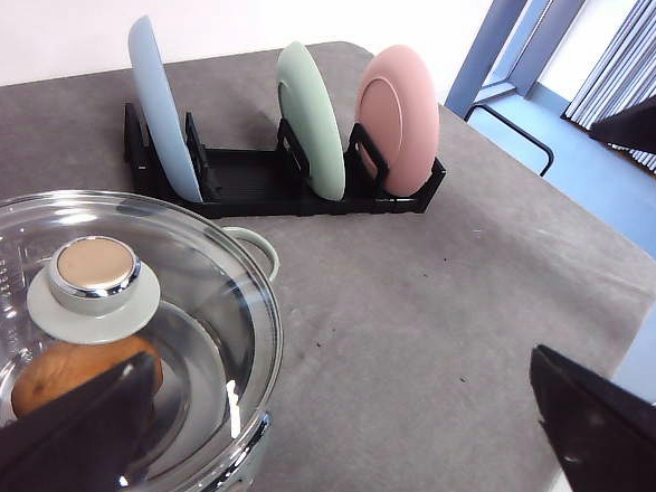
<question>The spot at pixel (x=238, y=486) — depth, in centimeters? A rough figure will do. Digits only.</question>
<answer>32</answer>
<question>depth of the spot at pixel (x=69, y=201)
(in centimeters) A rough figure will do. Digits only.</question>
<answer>39</answer>
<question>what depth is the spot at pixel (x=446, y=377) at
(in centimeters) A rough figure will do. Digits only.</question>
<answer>55</answer>
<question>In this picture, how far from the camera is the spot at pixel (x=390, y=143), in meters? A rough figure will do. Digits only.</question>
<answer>0.66</answer>
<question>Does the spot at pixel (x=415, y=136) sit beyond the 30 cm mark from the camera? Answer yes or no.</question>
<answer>Yes</answer>
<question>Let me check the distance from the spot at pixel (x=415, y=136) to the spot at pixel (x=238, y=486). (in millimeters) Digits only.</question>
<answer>438</answer>
